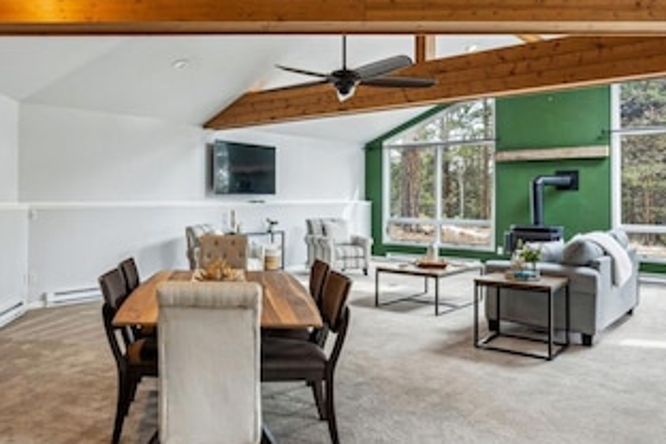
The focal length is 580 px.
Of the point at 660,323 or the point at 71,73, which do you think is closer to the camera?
the point at 71,73

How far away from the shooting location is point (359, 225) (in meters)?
11.3

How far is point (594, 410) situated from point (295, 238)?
21.6 ft

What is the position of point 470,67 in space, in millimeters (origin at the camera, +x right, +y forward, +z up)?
(1370, 6480, 1652)

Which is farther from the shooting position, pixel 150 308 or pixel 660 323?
pixel 660 323

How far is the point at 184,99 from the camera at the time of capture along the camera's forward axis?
23.1 feet

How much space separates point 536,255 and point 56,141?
16.1 feet

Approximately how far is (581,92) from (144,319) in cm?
855

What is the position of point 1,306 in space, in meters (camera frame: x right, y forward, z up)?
(-3.14, 4.99, -0.80)

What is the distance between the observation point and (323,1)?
304cm

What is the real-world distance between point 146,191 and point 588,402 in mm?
5330

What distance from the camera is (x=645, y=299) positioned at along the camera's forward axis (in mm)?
7768

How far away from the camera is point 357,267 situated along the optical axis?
917 cm

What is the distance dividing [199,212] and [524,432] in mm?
5702

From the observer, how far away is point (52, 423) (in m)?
2.97

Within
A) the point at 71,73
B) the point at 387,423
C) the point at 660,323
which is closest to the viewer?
the point at 387,423

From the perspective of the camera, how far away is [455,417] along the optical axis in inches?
140

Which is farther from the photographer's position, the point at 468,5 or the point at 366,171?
the point at 366,171

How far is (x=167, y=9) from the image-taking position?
9.53ft

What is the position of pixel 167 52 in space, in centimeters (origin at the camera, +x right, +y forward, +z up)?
(-176, 579, 179)

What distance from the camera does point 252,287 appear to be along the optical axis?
7.22 ft

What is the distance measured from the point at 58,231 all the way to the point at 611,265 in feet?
17.9

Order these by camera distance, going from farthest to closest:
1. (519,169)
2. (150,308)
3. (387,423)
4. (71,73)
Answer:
(519,169)
(71,73)
(387,423)
(150,308)
